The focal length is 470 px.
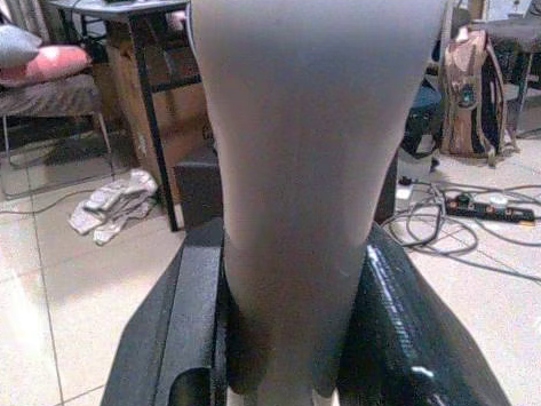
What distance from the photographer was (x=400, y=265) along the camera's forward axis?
73mm

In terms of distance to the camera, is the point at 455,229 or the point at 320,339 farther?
the point at 455,229

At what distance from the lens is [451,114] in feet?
5.173

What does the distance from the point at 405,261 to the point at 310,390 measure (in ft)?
0.087

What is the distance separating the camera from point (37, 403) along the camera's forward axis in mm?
888

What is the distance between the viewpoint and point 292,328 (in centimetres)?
6.8

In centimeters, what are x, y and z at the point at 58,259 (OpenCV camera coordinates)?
(-60.1, 16.0, 128.9)

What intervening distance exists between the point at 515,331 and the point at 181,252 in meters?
1.052

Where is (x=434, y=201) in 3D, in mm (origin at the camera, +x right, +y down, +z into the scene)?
(478, -4, 1392)

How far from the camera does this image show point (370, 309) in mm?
67

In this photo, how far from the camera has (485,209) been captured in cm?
130.6

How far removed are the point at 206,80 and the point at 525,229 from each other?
136.7 centimetres

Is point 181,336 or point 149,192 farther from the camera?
point 149,192

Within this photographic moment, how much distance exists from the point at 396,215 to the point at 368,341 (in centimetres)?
132.3

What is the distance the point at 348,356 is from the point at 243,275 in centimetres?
2.2

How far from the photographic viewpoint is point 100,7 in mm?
1265

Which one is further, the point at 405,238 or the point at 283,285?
the point at 405,238

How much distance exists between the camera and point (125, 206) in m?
1.416

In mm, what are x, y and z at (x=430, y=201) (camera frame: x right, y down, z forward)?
(469, -4, 1393)

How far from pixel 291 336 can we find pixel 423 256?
1179 millimetres

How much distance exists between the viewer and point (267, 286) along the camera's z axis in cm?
6.4
